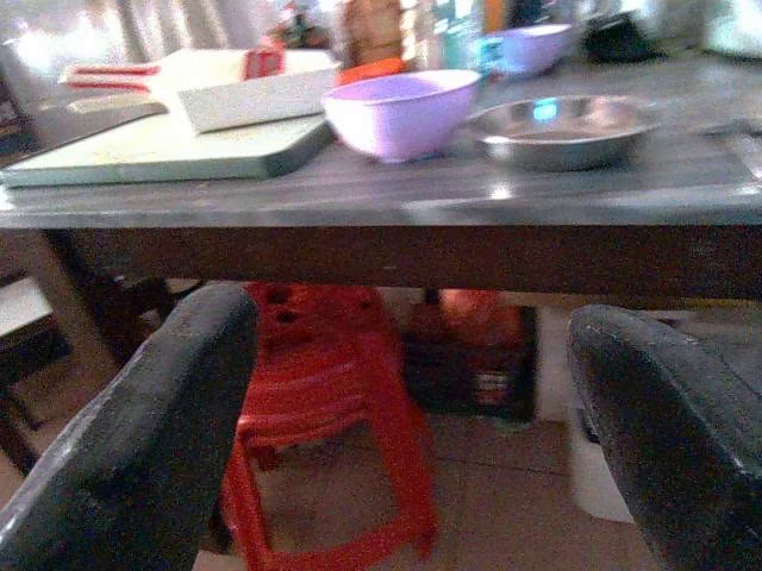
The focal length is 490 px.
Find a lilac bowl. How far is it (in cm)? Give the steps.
Position in the image: (393, 118)
Opposite edges: (334, 128), (470, 105)
Apparent size = sqrt((470 - 334)^2 + (128 - 105)^2) = 138 px
True size: about 12.1 cm
Depth = focal length * true size / apparent size = 490 * 12.1 / 138 = 43.0 cm
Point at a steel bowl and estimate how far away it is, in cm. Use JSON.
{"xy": [573, 119], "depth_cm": 43.7}
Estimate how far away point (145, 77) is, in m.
0.594
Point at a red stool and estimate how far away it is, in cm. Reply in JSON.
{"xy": [326, 375], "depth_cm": 64.9}
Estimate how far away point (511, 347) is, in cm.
101.6
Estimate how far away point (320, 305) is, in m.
0.752
